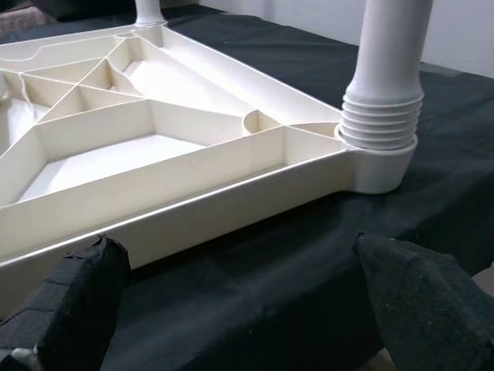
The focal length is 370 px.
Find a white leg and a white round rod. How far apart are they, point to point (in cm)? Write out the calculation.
White leg: at (149, 15), depth ~ 52.2 cm
White round rod: at (383, 98), depth ~ 21.6 cm
Gap in the image plane ~ 29.3 cm
Depth gap = 52.2 - 21.6 = 30.6 cm
Distance = sqrt(gap in the image plane**2 + depth gap**2) = sqrt(29.3**2 + 30.6**2) = 42.4 cm
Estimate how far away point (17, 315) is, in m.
0.065
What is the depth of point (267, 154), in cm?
23.4
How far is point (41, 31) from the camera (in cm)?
70.6
